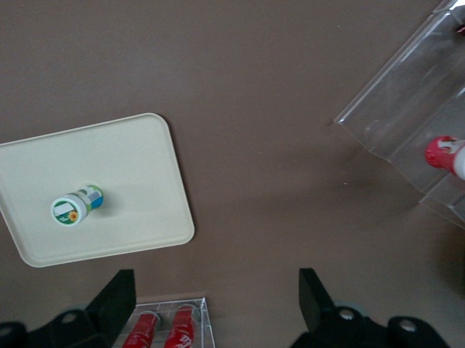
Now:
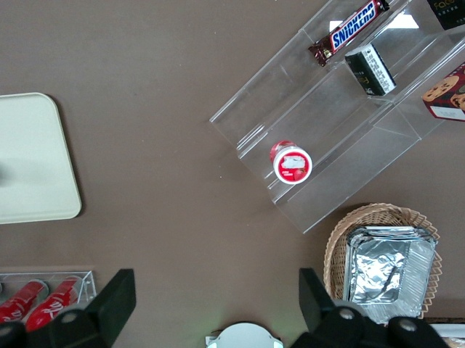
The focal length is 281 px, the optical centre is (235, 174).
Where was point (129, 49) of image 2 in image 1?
[244, 55]
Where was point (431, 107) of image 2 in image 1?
out of view
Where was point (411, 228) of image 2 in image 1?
out of view
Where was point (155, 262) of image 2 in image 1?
[273, 282]
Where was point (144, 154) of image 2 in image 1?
[262, 167]
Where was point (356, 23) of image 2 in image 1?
out of view
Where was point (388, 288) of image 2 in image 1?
out of view
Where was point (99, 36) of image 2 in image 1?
[212, 45]
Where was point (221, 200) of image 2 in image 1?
[345, 208]
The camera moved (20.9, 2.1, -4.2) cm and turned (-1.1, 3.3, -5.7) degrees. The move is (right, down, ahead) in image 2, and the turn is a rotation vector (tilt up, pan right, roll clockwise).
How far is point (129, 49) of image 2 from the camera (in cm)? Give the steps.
Match in image 1: (244, 55)
Lens distortion: small
With the camera's turn undone = (244, 55) rotated by (1.1, -3.3, 5.7) degrees = (240, 49)
Shift in x = 240 - 129 = 111 px
Pixels from centre = 240 - 235 = 5 px
Depth = (focal length * move right - pixels from centre * move ahead) / shift = (281 * 20.9 - 5 * (-4.2)) / 111 = (5872.9 - (-21)) / 111 = 5893.9 / 111 = 53.1 cm
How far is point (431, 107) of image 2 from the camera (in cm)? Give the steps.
Match in image 1: out of view, so can't triangulate
Depth by eye: about 38.6 cm
